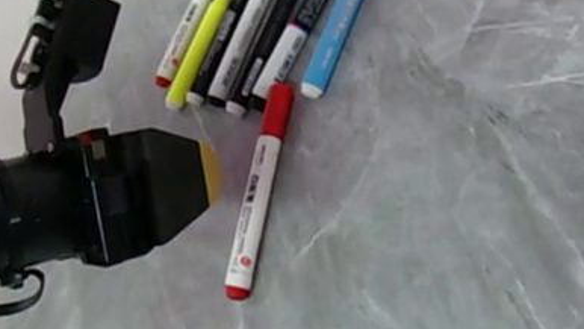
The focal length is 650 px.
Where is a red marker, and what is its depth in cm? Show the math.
Location: (260, 182)
Opposite edges: (234, 299), (282, 83)
Size in pixels = √((282 - 234)² + (299 - 83)²) = 221 px
Real size ≈ 14.5 cm
Depth = focal length × real size / size in pixels = 650 × 14.5 / 221 = 42.6 cm
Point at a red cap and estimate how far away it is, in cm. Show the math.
Location: (280, 93)
Opposite edges: (272, 135), (283, 83)
Size in pixels = √((283 - 272)² + (135 - 83)²) = 53 px
Real size ≈ 3.6 cm
Depth = focal length × real size / size in pixels = 650 × 3.6 / 53 = 44.2 cm
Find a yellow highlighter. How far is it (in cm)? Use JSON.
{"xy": [205, 32], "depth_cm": 51.4}
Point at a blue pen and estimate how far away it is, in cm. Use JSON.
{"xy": [348, 3], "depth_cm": 41.1}
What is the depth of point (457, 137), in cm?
33.7
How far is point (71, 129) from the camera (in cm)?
66.9
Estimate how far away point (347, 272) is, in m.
0.36
